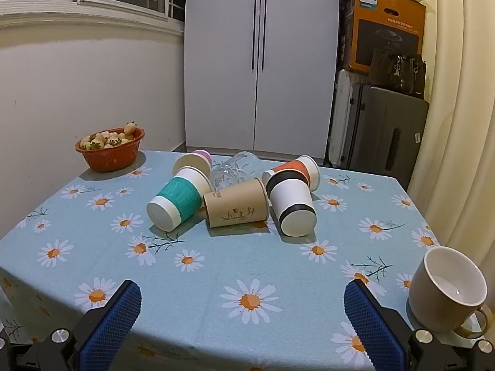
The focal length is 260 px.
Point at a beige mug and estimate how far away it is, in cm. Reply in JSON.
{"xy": [448, 287], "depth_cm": 25.0}
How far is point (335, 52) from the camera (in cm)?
130.9
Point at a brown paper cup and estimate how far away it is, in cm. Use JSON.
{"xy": [238, 204], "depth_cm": 36.7}
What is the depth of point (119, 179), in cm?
53.4
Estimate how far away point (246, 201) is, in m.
0.37
